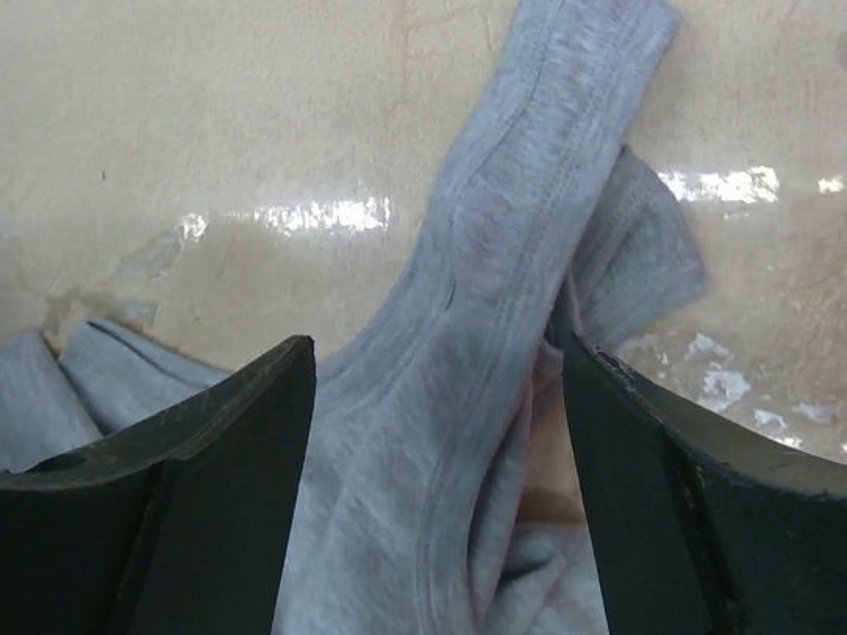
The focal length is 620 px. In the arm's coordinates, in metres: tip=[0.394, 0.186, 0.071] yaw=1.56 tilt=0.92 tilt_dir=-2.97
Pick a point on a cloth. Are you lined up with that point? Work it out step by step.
Cloth: pixel (410, 548)
Going straight down, the gripper lands at: (459, 339)
Error right in the image ≈ -0.011 m
Error up in the image ≈ -0.055 m
Image right, in the arm's axes = (cos(yaw), sin(yaw)) = (cos(1.56), sin(1.56)) = (0.011, 1.000)
Image up, in the arm's axes = (-sin(yaw), cos(yaw)) = (-1.000, 0.011)
Move = error right × image right + error up × image up = -0.011 × (0.011, 1.000) + (-0.055) × (-1.000, 0.011) = (0.055, -0.012) m
Goal = tip + move = (0.394, 0.186) + (0.055, -0.012) = (0.449, 0.174) m
Distance to move = √(0.055² + (-0.012)²) = 0.056 m
Lined up (within 0.02 m)? 0.056 ≥ 0.02, so no
